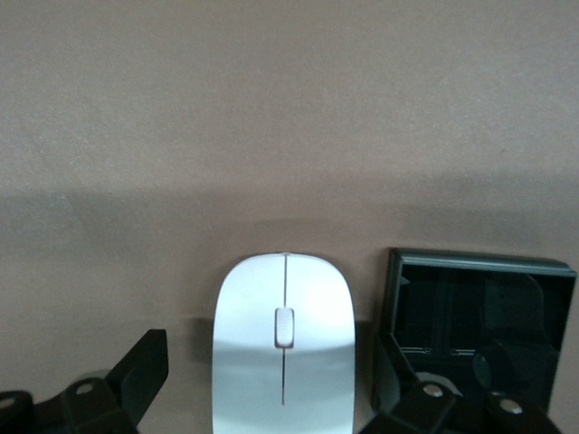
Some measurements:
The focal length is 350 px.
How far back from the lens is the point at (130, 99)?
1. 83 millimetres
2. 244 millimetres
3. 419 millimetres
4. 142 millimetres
4.
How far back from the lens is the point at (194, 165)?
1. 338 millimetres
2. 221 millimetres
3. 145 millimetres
3.
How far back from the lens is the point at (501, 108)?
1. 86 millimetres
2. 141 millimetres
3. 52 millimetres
2.
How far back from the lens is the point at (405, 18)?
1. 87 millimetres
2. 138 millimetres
2.
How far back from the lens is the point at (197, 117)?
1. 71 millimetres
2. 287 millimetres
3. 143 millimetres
3.
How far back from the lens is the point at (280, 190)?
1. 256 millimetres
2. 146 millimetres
2.
